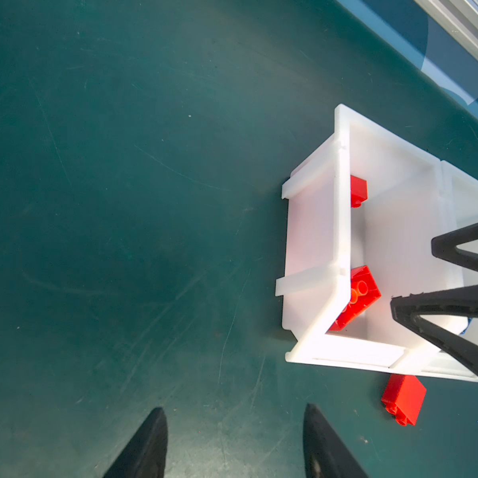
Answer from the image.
How far forward along the gripper's axis does the small red lego at (402, 397) sit relative to the gripper's fingertips?
1) 4.3 cm
2) 10.6 cm
3) 6.8 cm
2)
Looking at the image, how far left or right of the fingertips is the small red lego at (402, 397)?
1) 16.1 cm to the left
2) 16.1 cm to the right
2)
